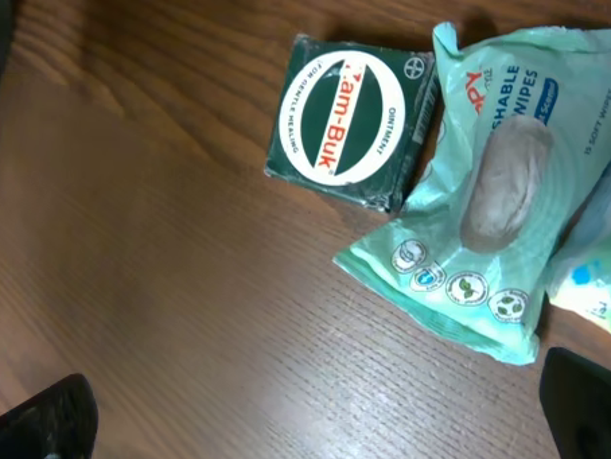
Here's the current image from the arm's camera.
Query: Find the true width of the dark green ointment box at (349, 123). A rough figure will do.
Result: 7 centimeters
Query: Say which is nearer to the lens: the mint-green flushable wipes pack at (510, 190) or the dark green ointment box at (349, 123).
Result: the mint-green flushable wipes pack
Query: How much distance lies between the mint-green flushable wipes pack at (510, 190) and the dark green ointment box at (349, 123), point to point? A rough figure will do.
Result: 7 centimeters
